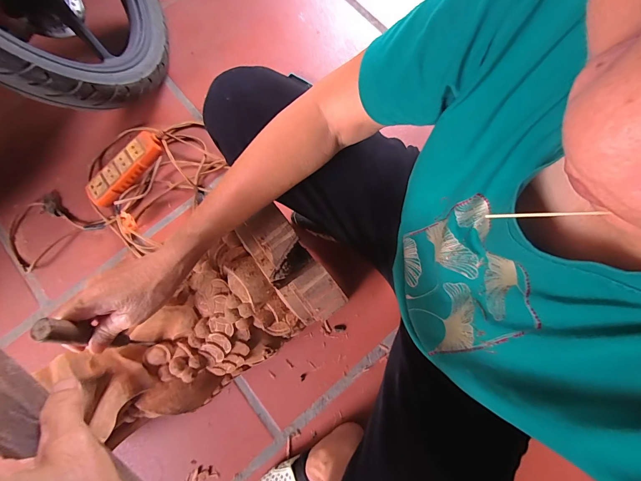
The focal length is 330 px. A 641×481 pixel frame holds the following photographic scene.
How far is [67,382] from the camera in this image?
0.24 metres

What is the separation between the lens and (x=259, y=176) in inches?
13.02

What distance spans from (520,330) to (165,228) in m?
0.71

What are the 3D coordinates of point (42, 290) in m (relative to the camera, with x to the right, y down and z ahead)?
(-0.599, 0.107, 0.705)

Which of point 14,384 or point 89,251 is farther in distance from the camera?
point 89,251

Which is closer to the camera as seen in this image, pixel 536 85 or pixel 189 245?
pixel 536 85

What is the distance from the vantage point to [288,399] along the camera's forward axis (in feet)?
2.13

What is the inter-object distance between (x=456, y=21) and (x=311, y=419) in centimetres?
65.6

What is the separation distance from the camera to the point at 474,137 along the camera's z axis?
24.2cm

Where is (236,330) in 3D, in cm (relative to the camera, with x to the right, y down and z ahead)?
(-11.1, 12.0, 43.5)

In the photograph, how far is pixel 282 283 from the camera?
0.42m

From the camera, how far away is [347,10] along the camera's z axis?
873 millimetres

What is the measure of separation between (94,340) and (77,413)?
0.14 metres

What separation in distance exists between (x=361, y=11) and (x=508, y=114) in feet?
2.78

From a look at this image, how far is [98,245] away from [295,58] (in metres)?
0.65

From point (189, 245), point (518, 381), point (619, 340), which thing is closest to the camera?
point (619, 340)

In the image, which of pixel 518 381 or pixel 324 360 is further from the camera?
pixel 324 360

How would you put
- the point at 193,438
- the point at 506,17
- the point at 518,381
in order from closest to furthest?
the point at 506,17 → the point at 518,381 → the point at 193,438

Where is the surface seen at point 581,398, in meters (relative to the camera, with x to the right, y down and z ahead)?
(0.139, 0.083, 0.173)

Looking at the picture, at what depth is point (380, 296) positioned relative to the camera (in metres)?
0.69

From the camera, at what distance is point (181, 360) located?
17.26 inches

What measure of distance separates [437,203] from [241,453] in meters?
0.61

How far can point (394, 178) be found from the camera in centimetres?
44.3
